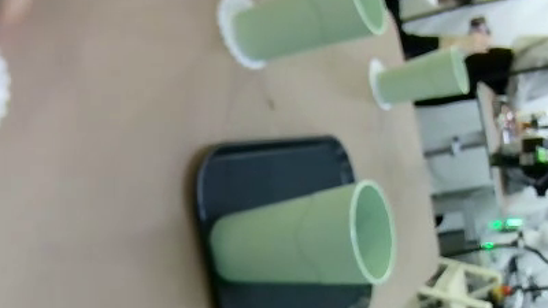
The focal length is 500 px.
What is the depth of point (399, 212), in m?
0.925
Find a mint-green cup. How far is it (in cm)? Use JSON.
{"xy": [325, 237], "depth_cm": 39.5}
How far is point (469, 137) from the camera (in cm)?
216.8
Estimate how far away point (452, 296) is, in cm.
200.9
